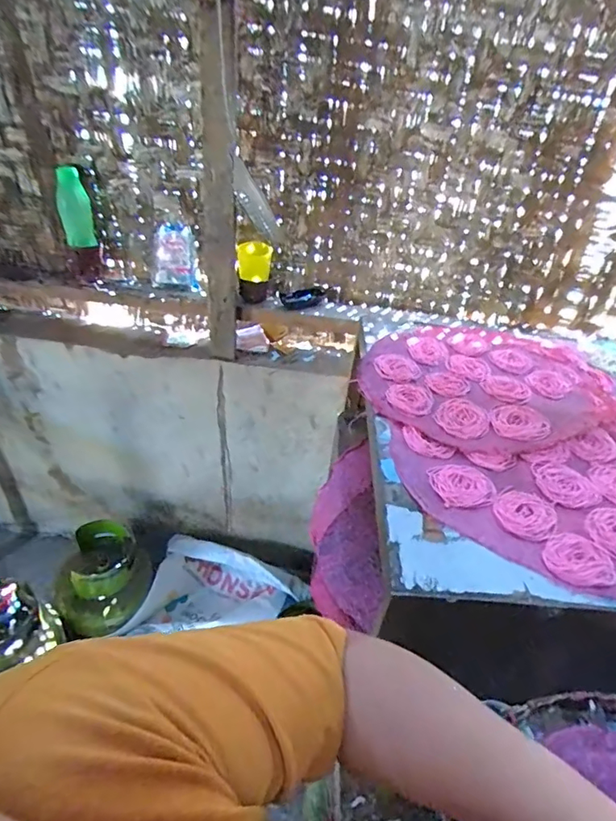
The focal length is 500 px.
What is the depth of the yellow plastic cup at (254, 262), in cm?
114.1
